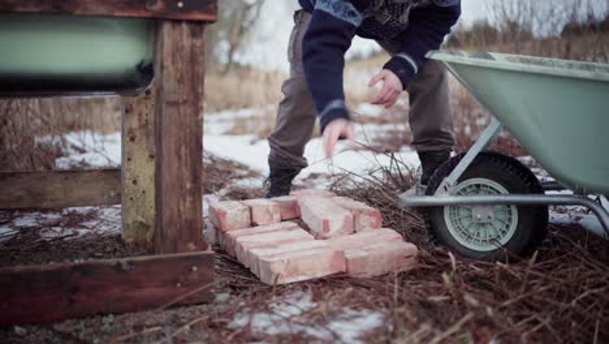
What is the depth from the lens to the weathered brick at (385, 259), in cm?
190.0
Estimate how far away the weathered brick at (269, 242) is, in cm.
205.5
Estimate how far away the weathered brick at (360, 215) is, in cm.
221.1
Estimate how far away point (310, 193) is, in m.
2.553
